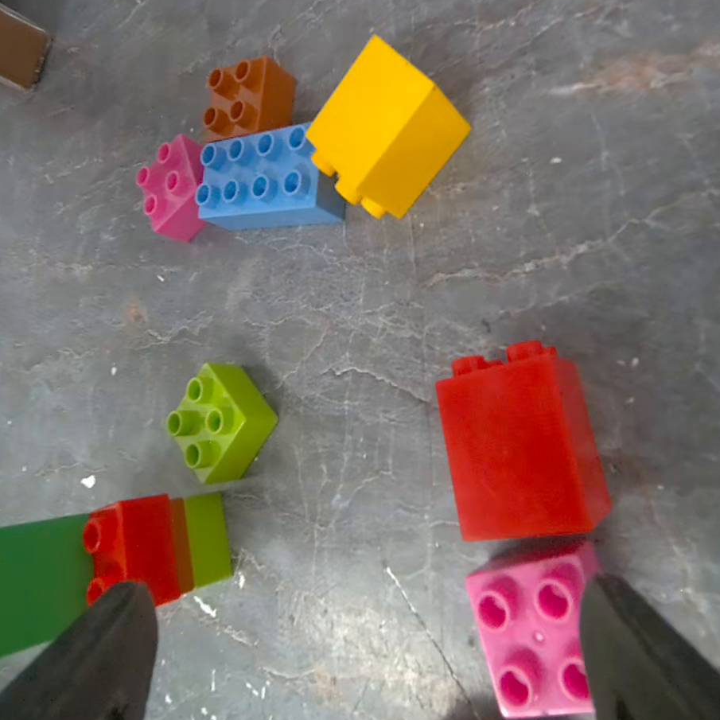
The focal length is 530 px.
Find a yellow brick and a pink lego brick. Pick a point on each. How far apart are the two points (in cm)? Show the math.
Yellow brick: at (389, 129), depth ≈ 16.6 cm
Pink lego brick: at (527, 593), depth ≈ 13.7 cm
Offset across the image ≈ 12.4 cm
Depth offset = 16.6 − 13.7 = 2.9 cm
Total distance = √(offset across the image² + depth offset²) = √(12.4² + 2.9²) = 12.7 cm
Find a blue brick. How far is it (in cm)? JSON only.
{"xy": [262, 185], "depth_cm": 20.8}
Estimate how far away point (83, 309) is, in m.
0.300
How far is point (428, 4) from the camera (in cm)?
20.4
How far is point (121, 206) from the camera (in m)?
0.294
